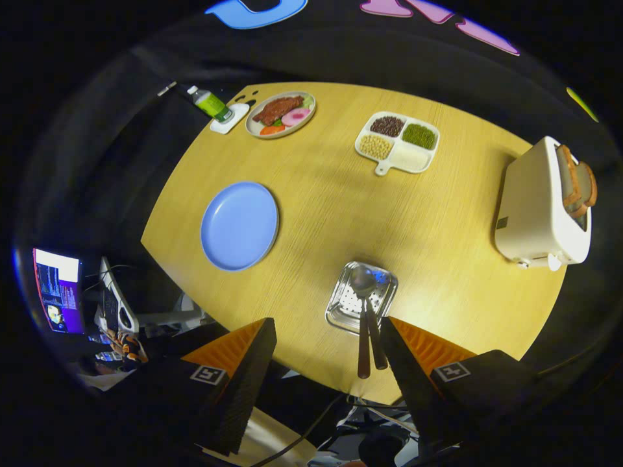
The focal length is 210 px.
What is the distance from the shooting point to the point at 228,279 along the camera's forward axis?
43.6cm

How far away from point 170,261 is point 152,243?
15.4 cm

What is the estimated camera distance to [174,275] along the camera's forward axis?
1.686ft

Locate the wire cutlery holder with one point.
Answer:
[344, 305]

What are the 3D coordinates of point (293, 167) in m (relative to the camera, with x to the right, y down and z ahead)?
(-0.041, -0.169, 0.449)

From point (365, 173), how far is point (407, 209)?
11.7cm

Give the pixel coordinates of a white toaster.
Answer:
(541,211)

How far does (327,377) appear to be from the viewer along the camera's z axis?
1.038 ft

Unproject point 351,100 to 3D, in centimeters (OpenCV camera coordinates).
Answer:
(9.7, -41.3, 46.0)

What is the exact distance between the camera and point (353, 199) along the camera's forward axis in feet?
1.263

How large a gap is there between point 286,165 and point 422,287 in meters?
0.396

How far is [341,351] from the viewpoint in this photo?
322mm

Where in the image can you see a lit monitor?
(59,290)

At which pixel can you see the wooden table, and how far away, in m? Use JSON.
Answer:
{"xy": [324, 194], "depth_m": 0.407}

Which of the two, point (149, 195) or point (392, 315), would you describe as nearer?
point (392, 315)

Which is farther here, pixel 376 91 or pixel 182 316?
pixel 182 316

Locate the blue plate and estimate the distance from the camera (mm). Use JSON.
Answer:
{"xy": [239, 225], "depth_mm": 449}

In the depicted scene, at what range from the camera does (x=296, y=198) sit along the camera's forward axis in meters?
0.424

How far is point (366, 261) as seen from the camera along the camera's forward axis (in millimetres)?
348

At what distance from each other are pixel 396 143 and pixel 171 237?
2.151ft

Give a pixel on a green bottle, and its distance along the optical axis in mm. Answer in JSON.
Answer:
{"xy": [209, 102], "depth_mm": 475}

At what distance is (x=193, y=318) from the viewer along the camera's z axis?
3.889 ft

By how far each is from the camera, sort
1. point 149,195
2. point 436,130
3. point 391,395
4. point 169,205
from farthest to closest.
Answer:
point 149,195, point 169,205, point 436,130, point 391,395
